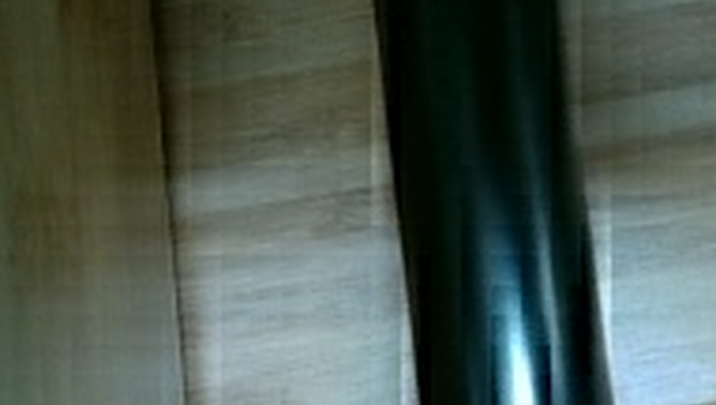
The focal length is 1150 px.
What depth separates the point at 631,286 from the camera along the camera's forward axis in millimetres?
196

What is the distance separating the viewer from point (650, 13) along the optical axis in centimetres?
19.7

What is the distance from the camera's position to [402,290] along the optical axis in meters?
0.198

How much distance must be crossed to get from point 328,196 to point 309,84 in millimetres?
20

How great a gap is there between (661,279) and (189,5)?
94 mm

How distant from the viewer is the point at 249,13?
20.0cm

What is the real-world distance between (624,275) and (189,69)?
0.082 metres

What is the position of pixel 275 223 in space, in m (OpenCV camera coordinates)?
(-0.014, 0.003, 0.199)

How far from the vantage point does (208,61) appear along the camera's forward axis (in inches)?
7.86

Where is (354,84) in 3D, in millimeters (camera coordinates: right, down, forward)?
(-1, -20, 199)

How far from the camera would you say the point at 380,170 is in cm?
19.9

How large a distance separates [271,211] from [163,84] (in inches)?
1.14

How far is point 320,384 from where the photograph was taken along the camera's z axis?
0.650ft

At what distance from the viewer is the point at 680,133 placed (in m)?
0.196

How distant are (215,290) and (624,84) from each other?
0.078 metres

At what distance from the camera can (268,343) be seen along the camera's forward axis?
199 millimetres

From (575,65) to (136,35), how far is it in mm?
74

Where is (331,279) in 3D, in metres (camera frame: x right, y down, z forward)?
(-0.004, 0.013, 0.198)
